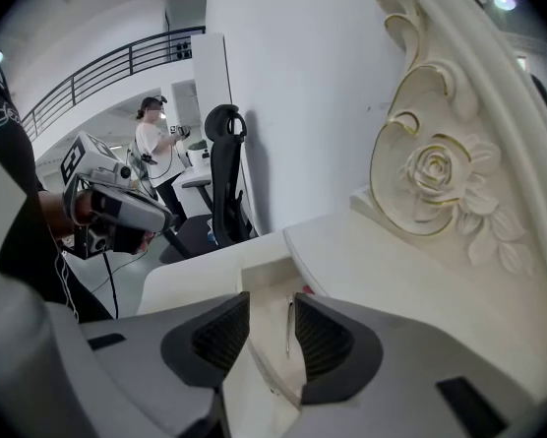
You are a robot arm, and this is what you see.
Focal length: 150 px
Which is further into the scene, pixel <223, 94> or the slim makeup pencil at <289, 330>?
pixel <223, 94>
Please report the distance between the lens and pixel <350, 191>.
26.7cm
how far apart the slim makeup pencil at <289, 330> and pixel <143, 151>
175.0cm
